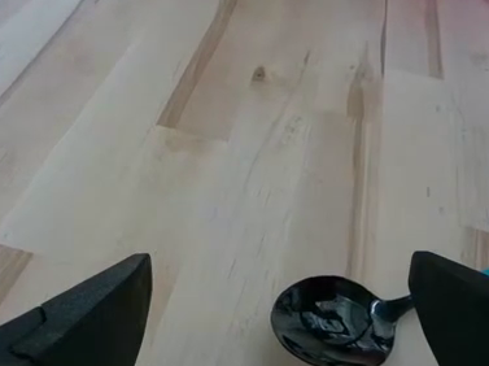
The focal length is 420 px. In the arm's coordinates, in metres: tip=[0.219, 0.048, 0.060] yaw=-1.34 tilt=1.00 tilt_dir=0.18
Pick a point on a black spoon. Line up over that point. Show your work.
Black spoon: at (331, 326)
Where the gripper would land: (251, 357)
Offset right in the picture ~ 0.027 m
Offset up in the picture ~ 0.005 m
Picture right, in the arm's axes = (cos(yaw), sin(yaw)) = (cos(-1.34), sin(-1.34)) = (0.229, -0.973)
Picture up, in the arm's axes = (-sin(yaw), cos(yaw)) = (0.973, 0.229)
Move = offset right * picture right + offset up * picture up = 0.027 * (0.229, -0.973) + 0.005 * (0.973, 0.229) = (0.011, -0.025) m
Goal = tip + move = (0.219, 0.048) + (0.011, -0.025) = (0.230, 0.023) m
Distance to move = sqrt(0.011**2 + (-0.025)**2) = 0.027 m
Lined up before the move (within 0.02 m)? 0.027 >= 0.02, so no
